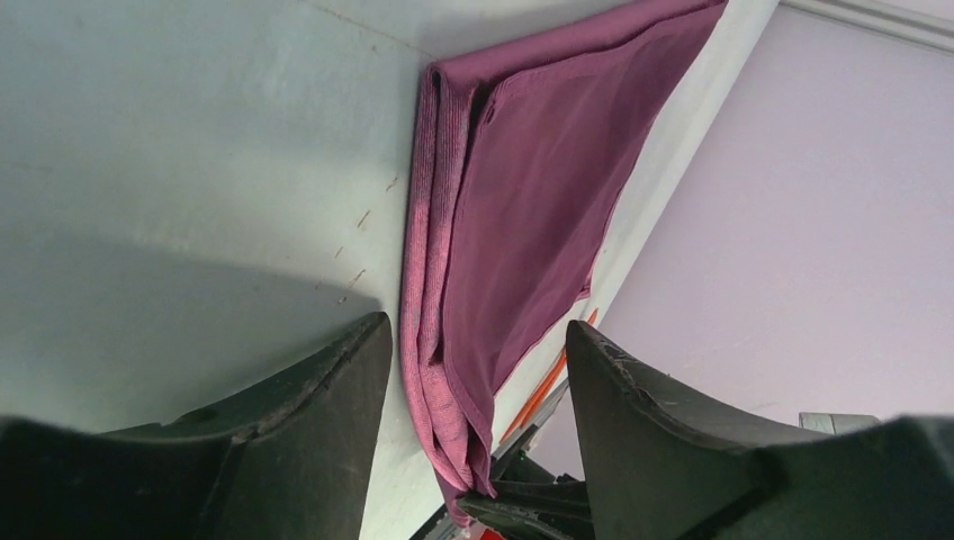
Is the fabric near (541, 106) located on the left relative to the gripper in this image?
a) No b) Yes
a
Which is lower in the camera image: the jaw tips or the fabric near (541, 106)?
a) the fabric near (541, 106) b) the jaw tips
b
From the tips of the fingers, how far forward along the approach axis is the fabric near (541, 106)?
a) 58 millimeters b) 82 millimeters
a
